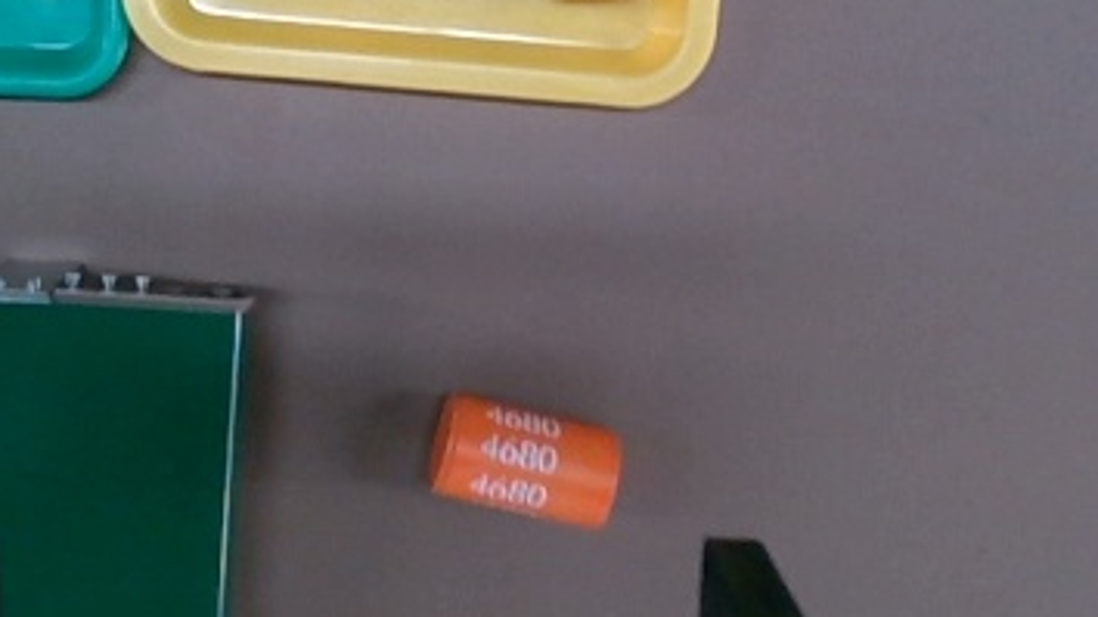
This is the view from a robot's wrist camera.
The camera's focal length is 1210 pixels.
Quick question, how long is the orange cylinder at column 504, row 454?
8.4 centimeters.
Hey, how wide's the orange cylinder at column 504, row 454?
4.4 centimeters.
